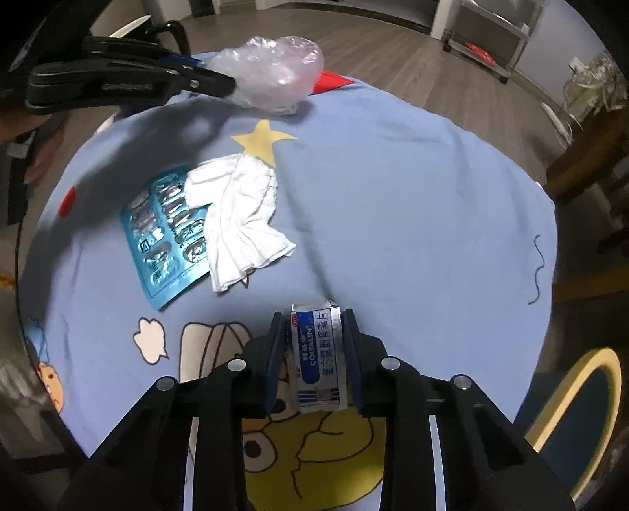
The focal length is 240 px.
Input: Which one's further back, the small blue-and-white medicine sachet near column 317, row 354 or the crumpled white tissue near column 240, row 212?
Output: the crumpled white tissue
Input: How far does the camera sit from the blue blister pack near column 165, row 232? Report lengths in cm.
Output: roughly 13.8 cm
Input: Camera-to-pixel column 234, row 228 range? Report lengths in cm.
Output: roughly 13.6 cm
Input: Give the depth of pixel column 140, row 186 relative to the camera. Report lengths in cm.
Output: roughly 15.9 cm
